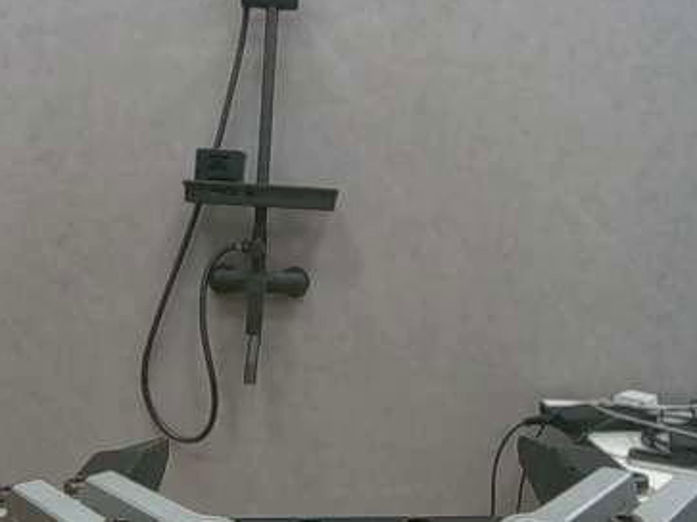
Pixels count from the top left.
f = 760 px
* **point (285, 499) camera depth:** 151.4 cm
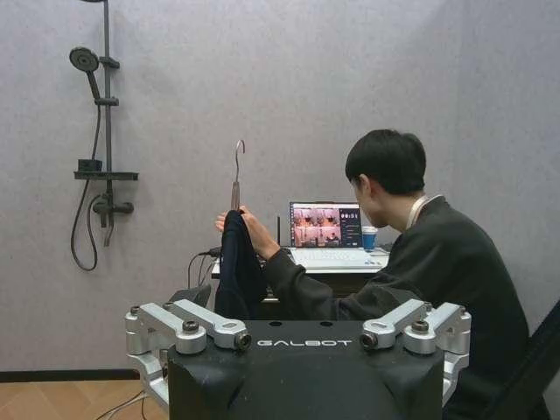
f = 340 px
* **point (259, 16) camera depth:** 172.8 cm
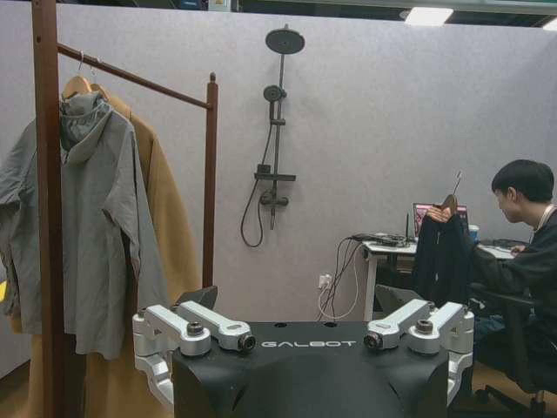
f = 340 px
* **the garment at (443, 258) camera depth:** 122.6 cm
